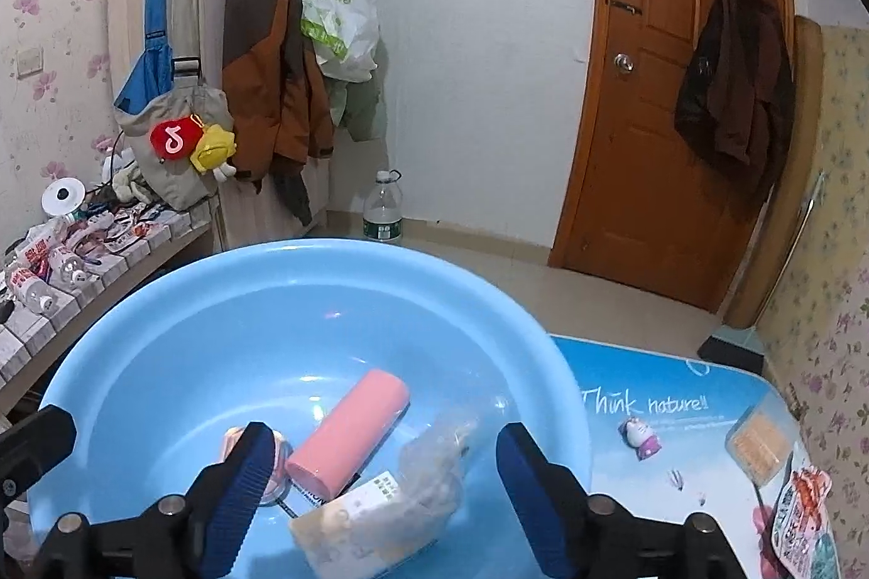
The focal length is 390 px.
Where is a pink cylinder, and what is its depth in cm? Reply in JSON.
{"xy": [337, 450], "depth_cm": 20.8}
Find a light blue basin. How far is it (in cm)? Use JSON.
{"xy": [266, 334], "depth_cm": 26.1}
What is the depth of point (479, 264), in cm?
152.8
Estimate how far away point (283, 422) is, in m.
0.253
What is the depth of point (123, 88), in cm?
67.4
